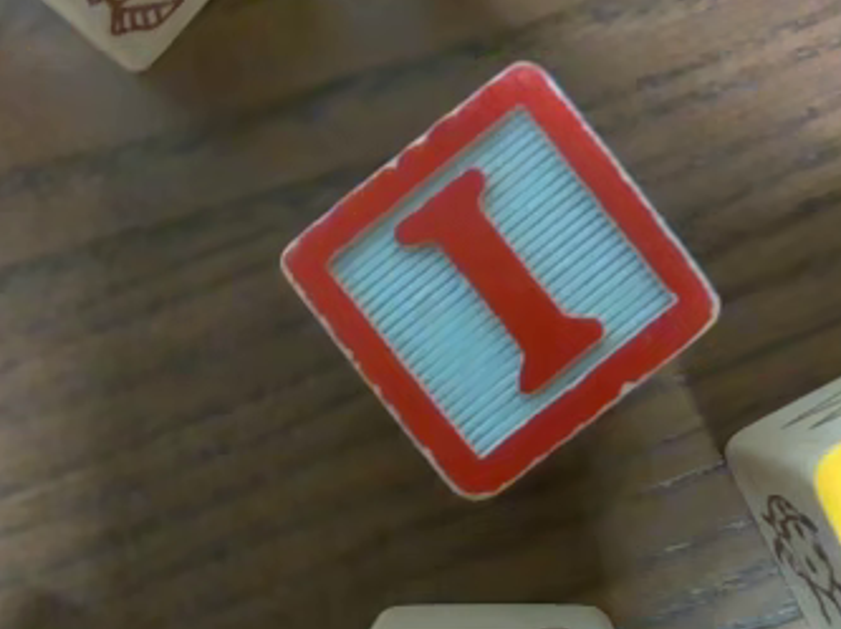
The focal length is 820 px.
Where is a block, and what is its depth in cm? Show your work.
Position in the image: (493, 274)
Edge pixels: (369, 384), (630, 181)
Span in pixels = sqrt((630 - 369)^2 + (384 - 181)^2) = 331 px
Physical span ≈ 3.0 cm
Depth = focal length * physical span / span in pixels = 820 * 3.0 / 331 = 7.4 cm
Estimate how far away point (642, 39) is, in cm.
10.3
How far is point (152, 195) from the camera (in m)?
0.11
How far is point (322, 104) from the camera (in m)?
0.10
